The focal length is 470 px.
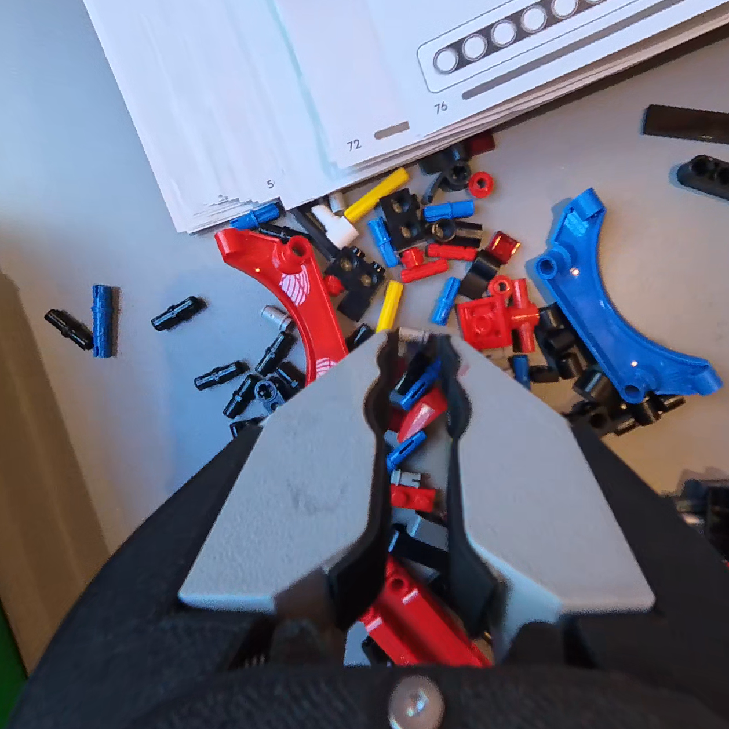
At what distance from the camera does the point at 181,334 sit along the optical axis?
16.7 centimetres

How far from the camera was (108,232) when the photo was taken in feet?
0.55

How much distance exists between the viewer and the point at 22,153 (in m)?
0.17

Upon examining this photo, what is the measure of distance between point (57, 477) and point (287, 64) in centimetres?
15.9

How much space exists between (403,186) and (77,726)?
0.14 metres

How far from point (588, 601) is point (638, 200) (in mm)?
131

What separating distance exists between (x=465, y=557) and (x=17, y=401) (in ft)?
0.57

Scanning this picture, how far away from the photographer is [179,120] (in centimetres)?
15.6

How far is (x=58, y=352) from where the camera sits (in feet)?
0.57

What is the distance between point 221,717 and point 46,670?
0.083ft

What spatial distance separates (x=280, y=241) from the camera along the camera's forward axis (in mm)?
153

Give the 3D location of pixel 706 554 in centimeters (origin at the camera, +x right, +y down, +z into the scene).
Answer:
(5.1, 2.8, 6.3)

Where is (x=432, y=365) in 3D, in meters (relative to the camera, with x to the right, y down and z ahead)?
(0.024, 0.000, 0.153)

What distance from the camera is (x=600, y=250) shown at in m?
0.14

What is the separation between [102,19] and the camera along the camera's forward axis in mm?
157

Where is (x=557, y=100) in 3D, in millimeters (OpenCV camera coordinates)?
(61, -82, 142)

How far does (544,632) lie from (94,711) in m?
0.05

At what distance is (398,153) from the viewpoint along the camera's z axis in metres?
0.14
